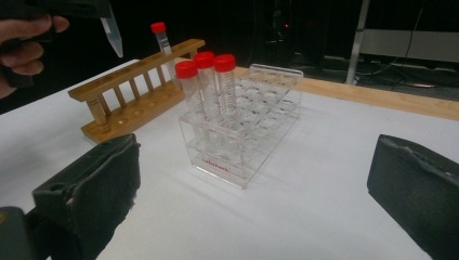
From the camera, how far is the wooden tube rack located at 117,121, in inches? about 14.5 in
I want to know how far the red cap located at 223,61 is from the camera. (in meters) about 0.220 m
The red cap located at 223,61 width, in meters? about 0.020 m
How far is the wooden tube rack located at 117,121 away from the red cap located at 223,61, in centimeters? about 23.2 cm
